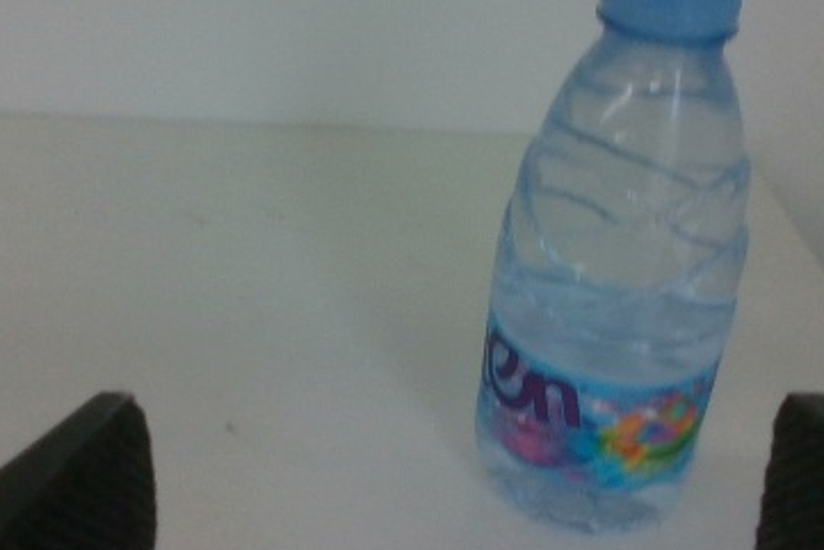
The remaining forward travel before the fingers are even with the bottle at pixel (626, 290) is 130 millimeters.
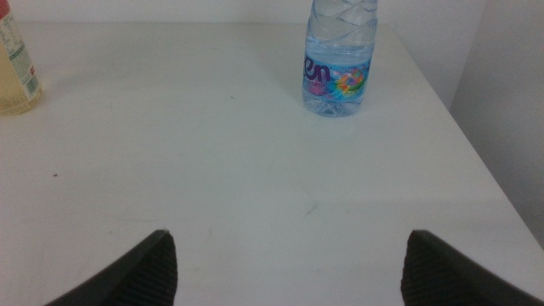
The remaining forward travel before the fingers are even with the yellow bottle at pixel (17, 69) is 278 millimeters.
